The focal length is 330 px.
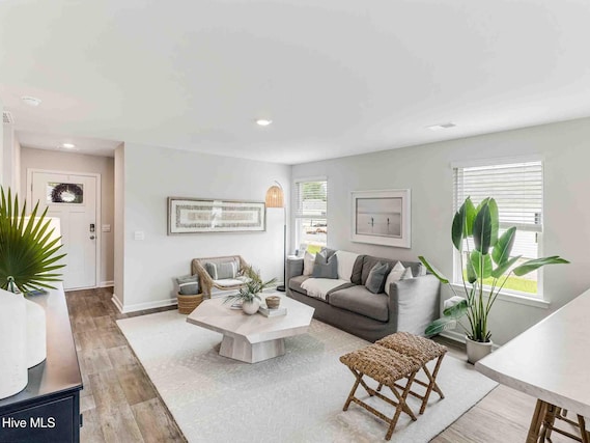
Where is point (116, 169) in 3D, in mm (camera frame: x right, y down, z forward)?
(-2746, -797, 5016)

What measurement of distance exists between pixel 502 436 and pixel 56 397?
2.62 meters

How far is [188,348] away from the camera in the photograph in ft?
11.5

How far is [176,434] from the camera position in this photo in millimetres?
2189

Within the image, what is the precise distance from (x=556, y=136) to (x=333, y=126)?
7.14 ft

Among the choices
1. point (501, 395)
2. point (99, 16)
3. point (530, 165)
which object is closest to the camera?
point (99, 16)

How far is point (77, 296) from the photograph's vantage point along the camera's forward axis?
5384 millimetres

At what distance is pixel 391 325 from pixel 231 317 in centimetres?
172

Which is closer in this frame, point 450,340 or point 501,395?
point 501,395

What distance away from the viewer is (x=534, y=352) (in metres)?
1.33

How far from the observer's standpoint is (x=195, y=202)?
5233mm

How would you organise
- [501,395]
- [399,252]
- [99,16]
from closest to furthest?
[99,16], [501,395], [399,252]

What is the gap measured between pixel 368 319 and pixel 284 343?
101 cm

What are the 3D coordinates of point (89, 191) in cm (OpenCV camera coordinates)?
(-366, -53, 580)

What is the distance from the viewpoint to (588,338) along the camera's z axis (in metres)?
1.52

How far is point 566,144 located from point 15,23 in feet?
14.2

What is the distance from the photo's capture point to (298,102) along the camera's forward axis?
2.82 meters

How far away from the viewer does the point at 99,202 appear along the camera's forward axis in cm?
589

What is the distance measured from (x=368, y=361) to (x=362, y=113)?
2150mm

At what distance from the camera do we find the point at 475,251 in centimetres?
322

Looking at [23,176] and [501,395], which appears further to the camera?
[23,176]

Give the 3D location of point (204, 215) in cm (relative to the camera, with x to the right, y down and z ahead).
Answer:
(-148, -10, 535)
